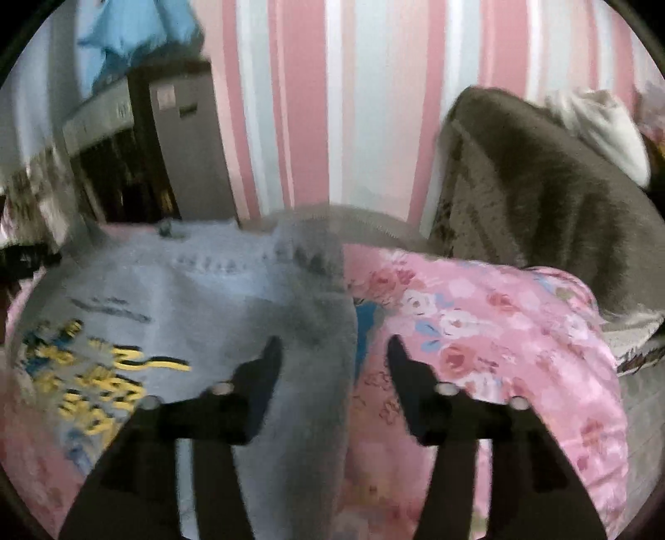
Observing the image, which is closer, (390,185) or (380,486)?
(380,486)

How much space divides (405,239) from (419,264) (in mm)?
406

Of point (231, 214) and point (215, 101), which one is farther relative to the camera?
point (231, 214)

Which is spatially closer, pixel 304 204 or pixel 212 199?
pixel 212 199

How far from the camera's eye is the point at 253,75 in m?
0.512

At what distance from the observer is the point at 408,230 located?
2.214 ft

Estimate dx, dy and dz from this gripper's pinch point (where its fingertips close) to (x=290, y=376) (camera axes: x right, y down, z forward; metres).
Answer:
(-0.026, 0.025, 0.014)

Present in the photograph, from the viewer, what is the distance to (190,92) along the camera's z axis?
17.81 inches

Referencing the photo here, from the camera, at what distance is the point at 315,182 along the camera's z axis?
2.396 feet

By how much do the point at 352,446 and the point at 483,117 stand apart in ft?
1.710

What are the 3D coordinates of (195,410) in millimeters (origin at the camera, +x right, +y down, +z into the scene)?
(-43, 43, 64)

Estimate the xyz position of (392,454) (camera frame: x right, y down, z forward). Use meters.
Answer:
(0.038, 0.117, 0.131)

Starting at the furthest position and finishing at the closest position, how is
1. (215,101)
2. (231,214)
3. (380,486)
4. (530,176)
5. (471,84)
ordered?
(231,214) > (215,101) > (471,84) > (530,176) > (380,486)

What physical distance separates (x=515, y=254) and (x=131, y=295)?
0.451 m

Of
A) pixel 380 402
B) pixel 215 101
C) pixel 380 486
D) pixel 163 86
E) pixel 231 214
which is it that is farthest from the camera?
pixel 231 214

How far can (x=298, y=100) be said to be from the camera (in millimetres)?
560

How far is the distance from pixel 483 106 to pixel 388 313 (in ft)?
1.435

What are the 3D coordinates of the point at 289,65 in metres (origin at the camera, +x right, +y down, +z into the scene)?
(-0.109, -0.531, 0.490)

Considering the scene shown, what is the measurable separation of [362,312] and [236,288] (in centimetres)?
9.9

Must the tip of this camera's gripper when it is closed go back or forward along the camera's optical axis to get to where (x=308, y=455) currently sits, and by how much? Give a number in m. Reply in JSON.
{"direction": "back", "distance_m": 0.022}

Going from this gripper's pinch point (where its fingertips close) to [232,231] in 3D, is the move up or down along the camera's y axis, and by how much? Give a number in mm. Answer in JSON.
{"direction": "up", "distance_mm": 81}

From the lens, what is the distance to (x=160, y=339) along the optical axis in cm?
14.7

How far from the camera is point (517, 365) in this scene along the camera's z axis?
163 millimetres

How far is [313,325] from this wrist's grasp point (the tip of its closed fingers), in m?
0.040

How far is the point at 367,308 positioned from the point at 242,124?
692mm

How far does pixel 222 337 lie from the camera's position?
15.6cm

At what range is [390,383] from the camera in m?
0.171
